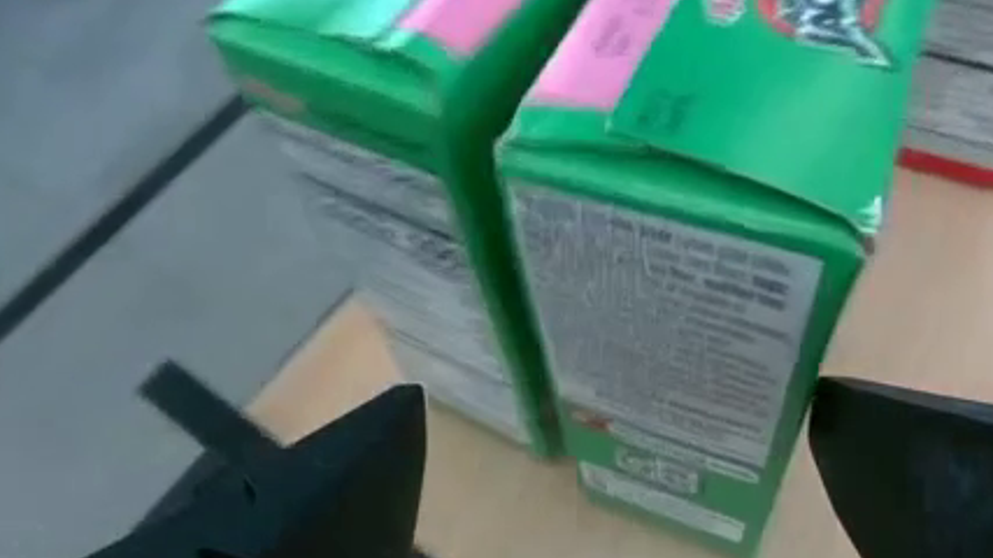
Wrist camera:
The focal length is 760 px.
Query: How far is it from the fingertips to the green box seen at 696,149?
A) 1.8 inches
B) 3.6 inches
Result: A
